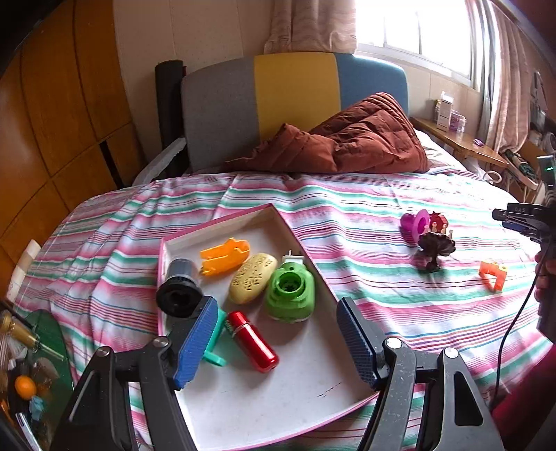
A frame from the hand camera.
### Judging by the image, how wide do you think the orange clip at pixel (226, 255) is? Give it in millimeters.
About 38 mm.

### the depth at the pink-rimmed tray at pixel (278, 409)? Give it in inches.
About 6.2 in.

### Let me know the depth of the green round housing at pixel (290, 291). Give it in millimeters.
About 205 mm.

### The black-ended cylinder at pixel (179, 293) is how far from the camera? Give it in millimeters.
About 219 mm.

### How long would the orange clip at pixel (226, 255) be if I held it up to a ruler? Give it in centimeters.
About 7.2 cm.

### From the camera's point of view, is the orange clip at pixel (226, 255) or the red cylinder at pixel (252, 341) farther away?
The orange clip.

